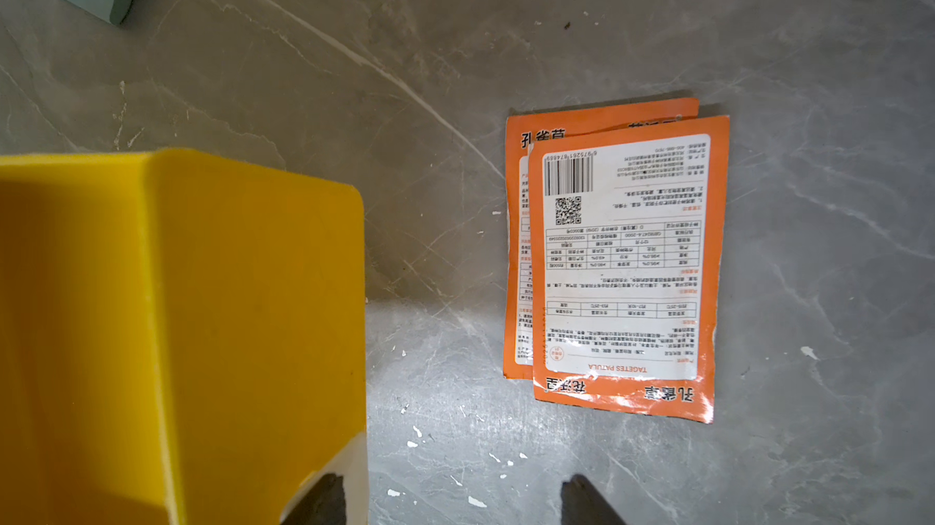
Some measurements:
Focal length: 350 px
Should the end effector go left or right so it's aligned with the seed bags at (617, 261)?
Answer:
Right, no doubt.
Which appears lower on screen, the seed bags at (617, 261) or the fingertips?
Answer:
The fingertips are lower in the picture.
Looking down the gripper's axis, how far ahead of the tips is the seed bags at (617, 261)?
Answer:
151mm or so.
